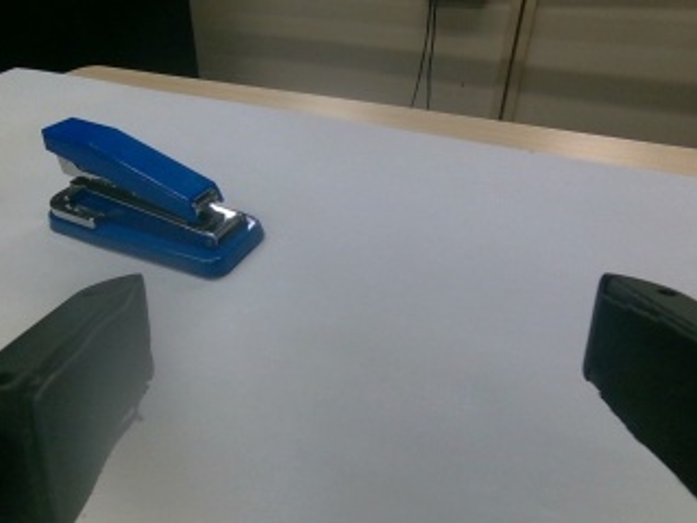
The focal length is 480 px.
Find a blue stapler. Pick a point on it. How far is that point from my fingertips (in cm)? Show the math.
Where the fingertips would meet: pixel (361, 288), depth ≈ 11.2 cm
Blue stapler: pixel (136, 205), depth ≈ 26.4 cm
Forward = object depth - fingertip depth = 26.4 - 11.2 = 15.2 cm
Right of the fingertips ≈ -11.3 cm
Down from the fingertips ≈ -3.7 cm
Straight-line distance = √(forward² + right² + down²) = √(15.2² + (-11.3)² + (-3.7)²) = 19.3 cm
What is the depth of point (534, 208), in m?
0.286
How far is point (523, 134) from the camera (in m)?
0.421
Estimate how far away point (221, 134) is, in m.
0.391
